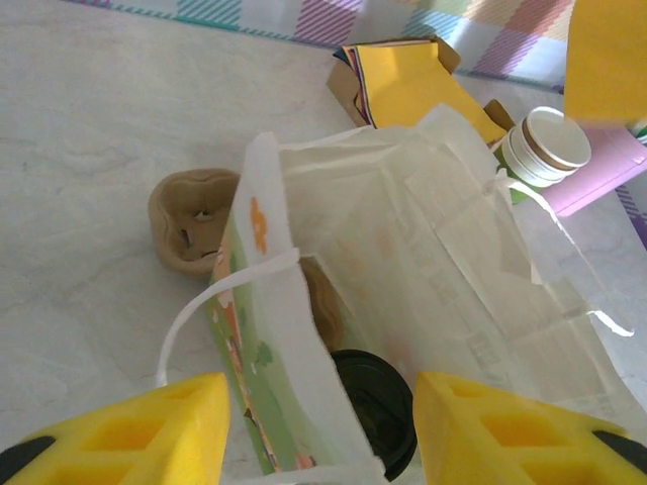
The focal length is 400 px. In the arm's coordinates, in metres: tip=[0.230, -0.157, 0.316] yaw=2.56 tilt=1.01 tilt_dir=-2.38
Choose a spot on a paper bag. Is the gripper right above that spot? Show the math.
Paper bag: pixel (465, 253)
Going straight down, the gripper lands at: (202, 447)
Offset right in the image ~ 0.118 m
Offset up in the image ~ 0.095 m
Image right, in the arm's axes = (cos(yaw), sin(yaw)) = (cos(2.56), sin(2.56)) = (-0.836, 0.549)
Image up, in the arm's axes = (-sin(yaw), cos(yaw)) = (-0.549, -0.836)
Move = offset right * image right + offset up * image up = 0.118 * (-0.836, 0.549) + 0.095 * (-0.549, -0.836) = (-0.151, -0.015) m
New position = tip + move = (0.230, -0.157) + (-0.151, -0.015) = (0.079, -0.172) m
Distance to move = sqrt((-0.151)**2 + (-0.015)**2) = 0.152 m
Lined up (within 0.02 m)? 0.152 >= 0.02, so no
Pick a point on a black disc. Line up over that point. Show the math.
Black disc: pixel (379, 404)
Going straight down, the gripper lands at: (202, 447)
Offset right in the image ~ 0.097 m
Offset up in the image ~ 0.020 m
Image right, in the arm's axes = (cos(yaw), sin(yaw)) = (cos(2.56), sin(2.56)) = (-0.836, 0.549)
Image up, in the arm's axes = (-sin(yaw), cos(yaw)) = (-0.549, -0.836)
Move = offset right * image right + offset up * image up = 0.097 * (-0.836, 0.549) + 0.020 * (-0.549, -0.836) = (-0.092, 0.037) m
New position = tip + move = (0.230, -0.157) + (-0.092, 0.037) = (0.138, -0.120) m
Distance to move = sqrt((-0.092)**2 + 0.037**2) = 0.099 m
Lined up before the move (within 0.02 m)? 0.099 >= 0.02, so no
